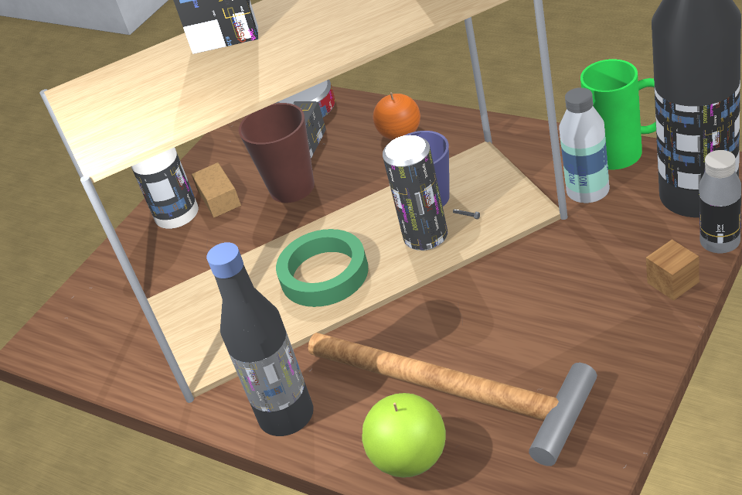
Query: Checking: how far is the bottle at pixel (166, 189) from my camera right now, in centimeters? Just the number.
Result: 142
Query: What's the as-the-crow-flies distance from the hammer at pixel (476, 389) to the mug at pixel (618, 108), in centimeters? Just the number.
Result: 39
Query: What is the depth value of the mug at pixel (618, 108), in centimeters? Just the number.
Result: 131
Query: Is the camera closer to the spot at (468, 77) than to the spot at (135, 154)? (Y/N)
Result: N
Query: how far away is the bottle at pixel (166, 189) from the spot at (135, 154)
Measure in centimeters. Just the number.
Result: 38
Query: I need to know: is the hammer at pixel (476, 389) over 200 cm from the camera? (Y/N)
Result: N
